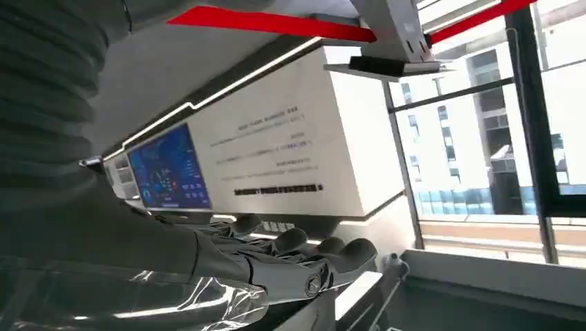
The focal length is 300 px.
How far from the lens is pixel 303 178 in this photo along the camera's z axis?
11.574 feet

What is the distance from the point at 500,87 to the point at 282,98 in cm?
224.7

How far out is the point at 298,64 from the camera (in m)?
3.23

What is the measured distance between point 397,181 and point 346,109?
45.15 inches

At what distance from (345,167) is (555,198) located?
1.91m

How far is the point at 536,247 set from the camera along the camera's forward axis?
3020 mm

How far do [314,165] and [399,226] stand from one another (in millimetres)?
1246

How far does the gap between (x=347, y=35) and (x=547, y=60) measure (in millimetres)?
2635

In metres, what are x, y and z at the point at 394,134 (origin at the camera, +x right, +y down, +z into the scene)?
(1.255, -0.418, 3.697)

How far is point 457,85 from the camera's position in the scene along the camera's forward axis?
3149 millimetres

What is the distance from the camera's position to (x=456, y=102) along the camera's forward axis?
321.2cm

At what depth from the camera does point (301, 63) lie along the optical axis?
3204 mm

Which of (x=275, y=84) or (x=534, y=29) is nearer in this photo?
(x=534, y=29)

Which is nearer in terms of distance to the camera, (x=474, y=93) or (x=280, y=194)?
(x=474, y=93)

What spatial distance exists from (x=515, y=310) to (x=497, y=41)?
243.7 centimetres

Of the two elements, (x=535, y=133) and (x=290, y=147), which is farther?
(x=290, y=147)

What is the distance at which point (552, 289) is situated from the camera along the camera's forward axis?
2353mm

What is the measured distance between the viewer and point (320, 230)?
349.7cm

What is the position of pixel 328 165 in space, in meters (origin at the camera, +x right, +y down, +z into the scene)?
(0.375, -0.028, 3.209)

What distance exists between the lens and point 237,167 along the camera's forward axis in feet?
14.62

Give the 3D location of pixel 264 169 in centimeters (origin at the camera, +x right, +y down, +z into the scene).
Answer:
(-39.1, 3.0, 401.1)
